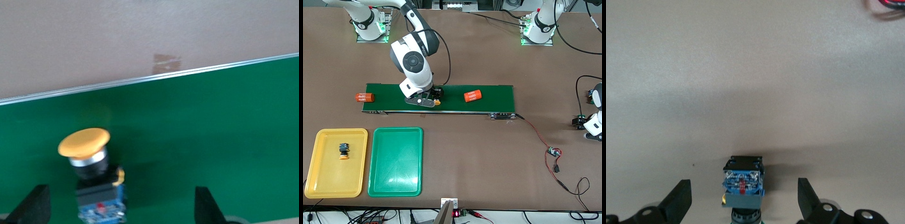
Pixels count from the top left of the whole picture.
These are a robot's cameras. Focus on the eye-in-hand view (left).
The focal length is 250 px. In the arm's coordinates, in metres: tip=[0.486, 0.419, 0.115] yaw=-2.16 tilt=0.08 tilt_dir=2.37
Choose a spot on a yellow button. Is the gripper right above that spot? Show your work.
Yellow button: at (92, 175)
Going straight down, the gripper lands at: (128, 161)
Gap right in the image ≈ -0.025 m
Gap up in the image ≈ 0.003 m
Image right, in the arm's axes = (cos(yaw), sin(yaw)) = (cos(-2.16), sin(-2.16)) = (-0.556, -0.831)
Image up, in the arm's axes = (-sin(yaw), cos(yaw)) = (0.831, -0.556)
Move = gap right × image right + gap up × image up = -0.025 × (-0.556, -0.831) + 0.003 × (0.831, -0.556) = (0.016, 0.019) m
Target = tip + move = (0.486, 0.419) + (0.016, 0.019) = (0.502, 0.438) m
Length of the move = √(0.016² + 0.019²) = 0.025 m
Lined up (within 0.02 m)? 0.025 ≥ 0.02, so no
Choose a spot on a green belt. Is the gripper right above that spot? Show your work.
Green belt: at (241, 141)
Going straight down, the gripper lands at: (128, 161)
Gap right in the image ≈ 0.097 m
Gap up in the image ≈ 0.017 m
Image right, in the arm's axes = (cos(yaw), sin(yaw)) = (cos(-2.16), sin(-2.16)) = (-0.556, -0.831)
Image up, in the arm's axes = (-sin(yaw), cos(yaw)) = (0.831, -0.556)
Move = gap right × image right + gap up × image up = 0.097 × (-0.556, -0.831) + 0.017 × (0.831, -0.556) = (-0.040, -0.090) m
Target = tip + move = (0.486, 0.419) + (-0.040, -0.090) = (0.446, 0.329) m
Length of the move = √((-0.040)² + (-0.090)²) = 0.098 m
Lined up (within 0.02 m)? 0.098 ≥ 0.02, so no
